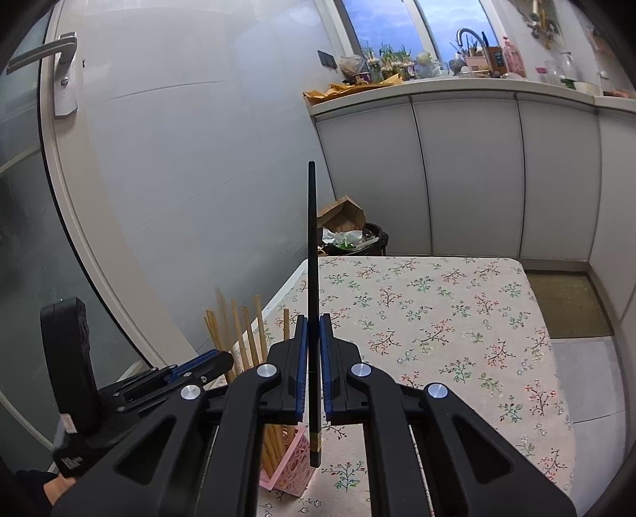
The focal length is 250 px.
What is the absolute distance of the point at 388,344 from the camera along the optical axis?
0.38 m

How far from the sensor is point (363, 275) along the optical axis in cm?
56.6

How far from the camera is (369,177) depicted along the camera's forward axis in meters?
0.92

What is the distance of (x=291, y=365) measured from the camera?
8.1cm

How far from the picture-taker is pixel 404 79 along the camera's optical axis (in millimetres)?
1024

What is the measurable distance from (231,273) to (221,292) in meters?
0.06

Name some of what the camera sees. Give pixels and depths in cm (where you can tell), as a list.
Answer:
- black chopstick [313, 239]
- floral tablecloth [437, 318]: 39.2 cm

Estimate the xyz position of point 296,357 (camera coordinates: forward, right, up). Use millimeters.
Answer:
(85, -6, -35)

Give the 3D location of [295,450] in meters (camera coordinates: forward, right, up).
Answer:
(0.188, -0.018, -0.184)

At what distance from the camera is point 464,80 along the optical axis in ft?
1.70

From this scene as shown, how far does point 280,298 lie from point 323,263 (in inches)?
6.07

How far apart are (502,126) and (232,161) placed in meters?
0.88

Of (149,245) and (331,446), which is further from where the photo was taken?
(149,245)

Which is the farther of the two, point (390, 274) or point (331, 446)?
point (390, 274)

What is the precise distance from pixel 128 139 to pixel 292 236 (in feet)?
1.94

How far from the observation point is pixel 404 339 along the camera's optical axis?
380mm

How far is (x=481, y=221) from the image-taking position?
2.527 feet
